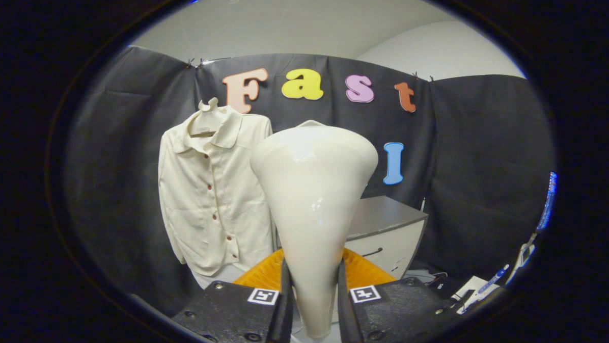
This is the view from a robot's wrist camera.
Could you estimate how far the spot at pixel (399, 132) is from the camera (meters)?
It's 0.867 meters away.
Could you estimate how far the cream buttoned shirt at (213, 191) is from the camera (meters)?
It's 0.398 meters away.
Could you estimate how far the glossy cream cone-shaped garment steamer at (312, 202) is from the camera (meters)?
It's 0.098 meters away.
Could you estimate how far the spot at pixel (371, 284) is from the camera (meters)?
It's 0.067 meters away.
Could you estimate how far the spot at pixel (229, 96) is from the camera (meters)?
It's 0.755 meters away.
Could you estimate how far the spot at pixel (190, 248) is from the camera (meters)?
It's 0.390 meters away.
